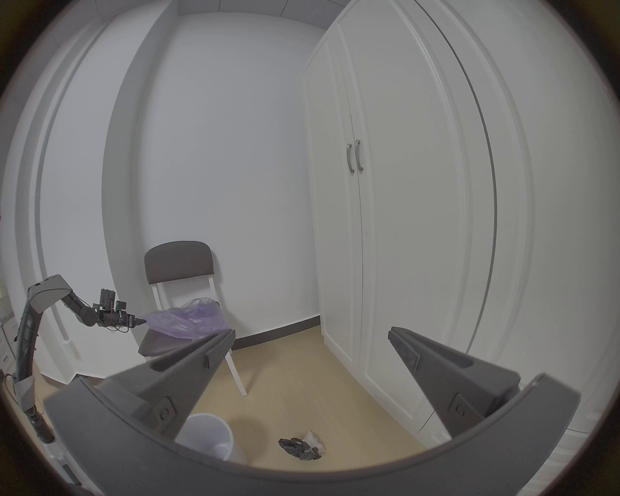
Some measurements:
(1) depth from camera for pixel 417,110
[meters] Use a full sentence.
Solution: Pixel 417,110 is at a depth of 0.285 meters.
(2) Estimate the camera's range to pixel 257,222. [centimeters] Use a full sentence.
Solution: The estimated depth of pixel 257,222 from the camera is 99.3 centimeters.
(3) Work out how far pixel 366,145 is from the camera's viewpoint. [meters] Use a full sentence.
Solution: Pixel 366,145 has a depth from the camera of 0.466 meters.
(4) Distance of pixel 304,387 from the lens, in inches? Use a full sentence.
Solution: Along the camera's viewing axis, pixel 304,387 is 28.7 inches out.
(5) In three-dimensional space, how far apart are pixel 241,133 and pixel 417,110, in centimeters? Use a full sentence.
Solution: Pixel 241,133 and pixel 417,110 are 97.2 centimeters apart.
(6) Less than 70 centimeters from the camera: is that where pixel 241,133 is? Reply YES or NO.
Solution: NO
